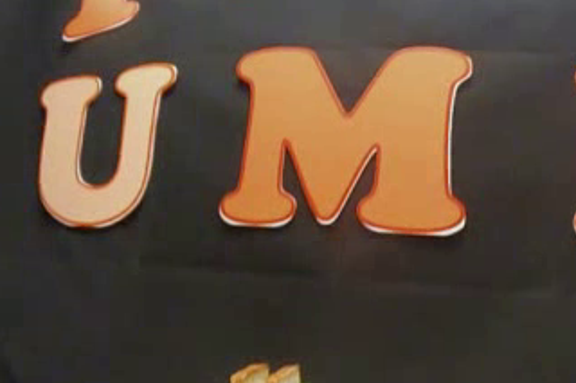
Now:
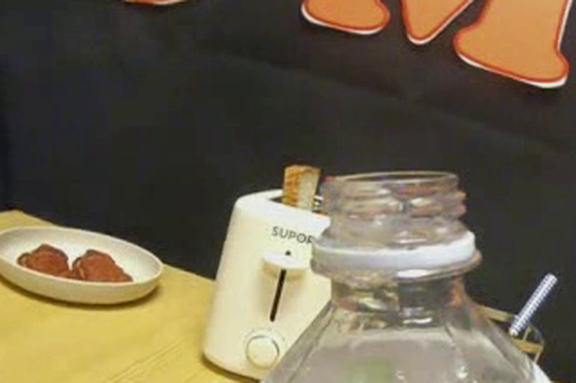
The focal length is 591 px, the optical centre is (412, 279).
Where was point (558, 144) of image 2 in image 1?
[474, 283]
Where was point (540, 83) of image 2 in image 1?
[443, 232]
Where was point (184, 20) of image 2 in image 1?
[125, 239]
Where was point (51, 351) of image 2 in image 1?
out of view
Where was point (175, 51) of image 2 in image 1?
[125, 268]
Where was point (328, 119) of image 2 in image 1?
[267, 311]
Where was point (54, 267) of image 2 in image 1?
out of view
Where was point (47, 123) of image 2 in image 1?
[37, 342]
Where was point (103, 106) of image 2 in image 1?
[80, 323]
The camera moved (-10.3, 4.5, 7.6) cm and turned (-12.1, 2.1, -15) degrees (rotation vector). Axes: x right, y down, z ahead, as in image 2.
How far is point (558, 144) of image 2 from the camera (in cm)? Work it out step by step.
Same point in image 1: (474, 283)
Lens distortion: too large to triangulate
Depth ≈ 66.3 cm
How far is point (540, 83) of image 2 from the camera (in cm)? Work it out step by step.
Same point in image 1: (443, 232)
Lens distortion: too large to triangulate
Depth ≈ 65.1 cm
